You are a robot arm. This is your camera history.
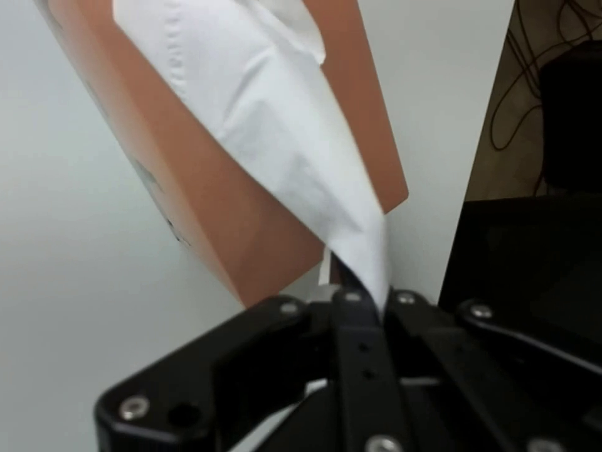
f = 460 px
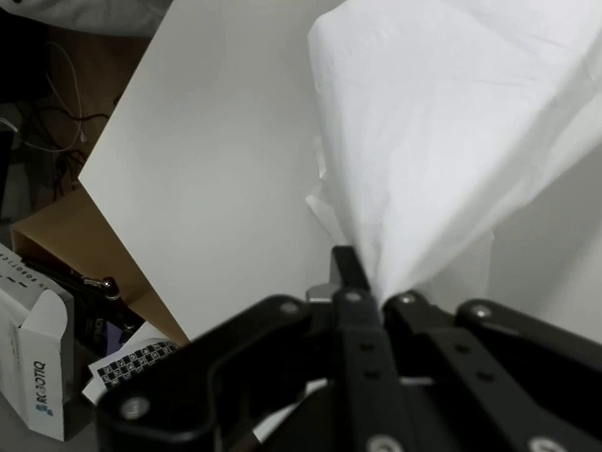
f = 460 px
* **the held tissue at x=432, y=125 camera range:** 0.15m
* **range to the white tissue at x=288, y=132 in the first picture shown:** 0.14m
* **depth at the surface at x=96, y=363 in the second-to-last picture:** 0.32m
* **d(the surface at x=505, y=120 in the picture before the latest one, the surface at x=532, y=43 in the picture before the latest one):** 0.25m
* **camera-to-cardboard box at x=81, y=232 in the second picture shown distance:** 1.20m
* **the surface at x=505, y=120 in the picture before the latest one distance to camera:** 1.51m
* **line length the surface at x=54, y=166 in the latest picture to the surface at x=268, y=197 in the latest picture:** 1.73m
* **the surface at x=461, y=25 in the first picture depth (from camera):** 0.43m
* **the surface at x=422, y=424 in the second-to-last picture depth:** 0.09m
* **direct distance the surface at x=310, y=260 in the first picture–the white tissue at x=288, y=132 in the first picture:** 0.09m
